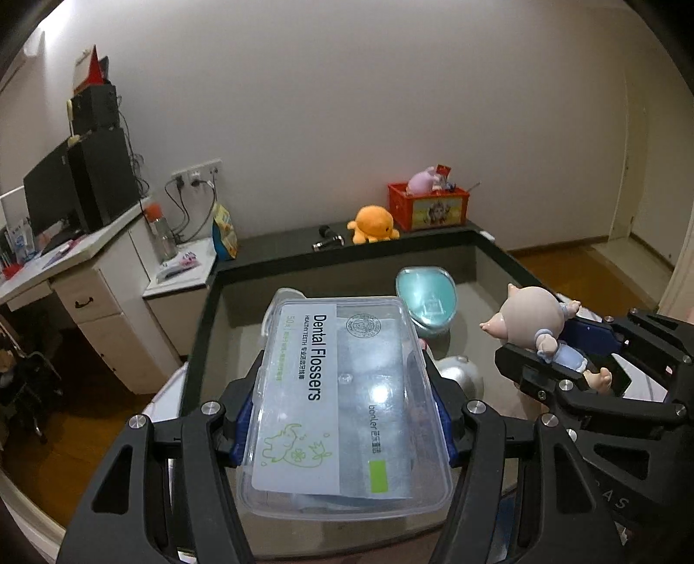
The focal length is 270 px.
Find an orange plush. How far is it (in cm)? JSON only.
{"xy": [372, 226], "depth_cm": 95.7}
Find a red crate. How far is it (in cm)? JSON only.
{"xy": [442, 208], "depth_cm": 105.0}
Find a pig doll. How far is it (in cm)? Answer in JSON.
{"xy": [531, 318], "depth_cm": 10.2}
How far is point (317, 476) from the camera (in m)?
0.06
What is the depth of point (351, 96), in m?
0.91
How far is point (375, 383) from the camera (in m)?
0.09
